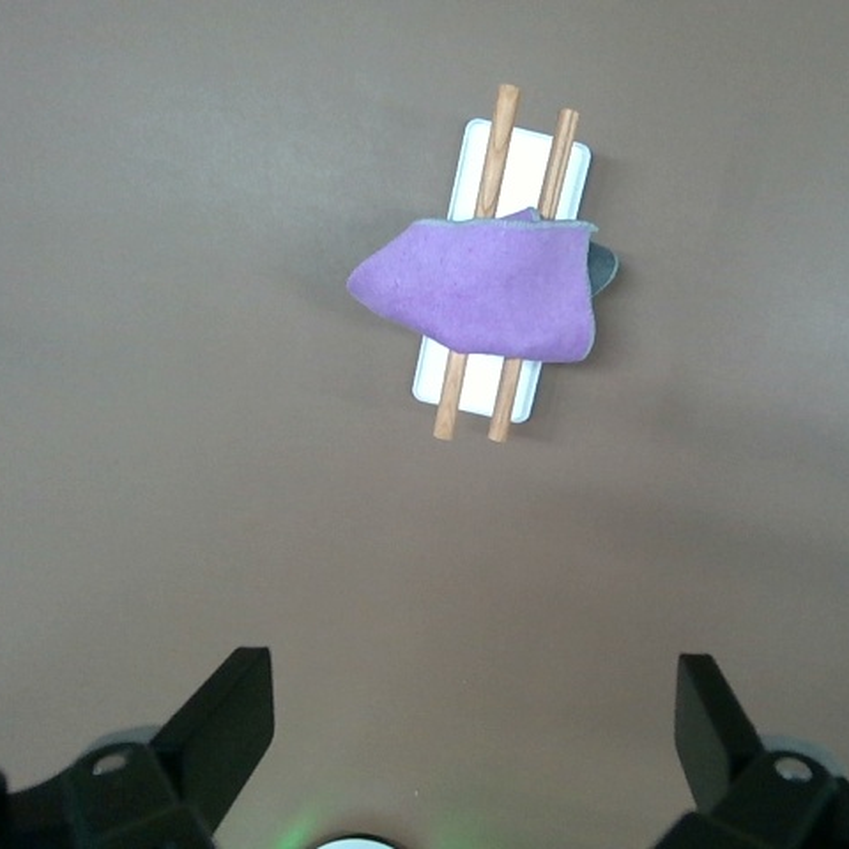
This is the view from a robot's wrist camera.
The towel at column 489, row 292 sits 34 centimetres from the gripper's fingertips.
